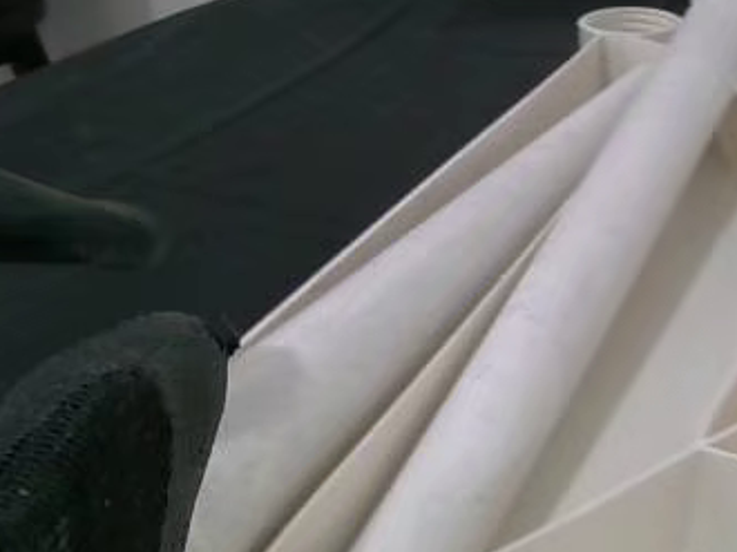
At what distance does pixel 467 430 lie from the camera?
20.9cm

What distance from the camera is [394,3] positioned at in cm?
70.4

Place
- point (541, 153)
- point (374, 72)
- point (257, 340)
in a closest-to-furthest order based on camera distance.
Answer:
point (257, 340), point (541, 153), point (374, 72)

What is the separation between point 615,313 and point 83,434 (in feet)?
0.709

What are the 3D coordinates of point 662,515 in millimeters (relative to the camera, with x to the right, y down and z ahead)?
(65, 53, 200)

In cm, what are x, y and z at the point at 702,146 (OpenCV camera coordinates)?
(12.7, -4.9, 33.3)

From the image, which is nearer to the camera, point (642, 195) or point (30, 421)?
point (30, 421)

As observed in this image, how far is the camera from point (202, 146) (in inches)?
18.63

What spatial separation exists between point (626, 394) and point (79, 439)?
0.198 m

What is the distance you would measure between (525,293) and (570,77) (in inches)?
8.06

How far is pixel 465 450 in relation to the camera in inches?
8.05

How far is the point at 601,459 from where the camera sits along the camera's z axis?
0.741ft

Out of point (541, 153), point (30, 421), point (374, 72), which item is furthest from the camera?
point (374, 72)

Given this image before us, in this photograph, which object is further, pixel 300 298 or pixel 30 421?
pixel 300 298

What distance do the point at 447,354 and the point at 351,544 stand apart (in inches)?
2.25

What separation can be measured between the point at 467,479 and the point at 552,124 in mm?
234

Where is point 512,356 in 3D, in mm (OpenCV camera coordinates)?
(36, 20, 227)

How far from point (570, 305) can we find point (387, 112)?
0.267 meters

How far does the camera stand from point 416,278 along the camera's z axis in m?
0.261

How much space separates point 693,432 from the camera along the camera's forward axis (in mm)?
232

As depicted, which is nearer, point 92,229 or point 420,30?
point 92,229

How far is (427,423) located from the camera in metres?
0.223

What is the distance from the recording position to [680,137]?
12.48 inches
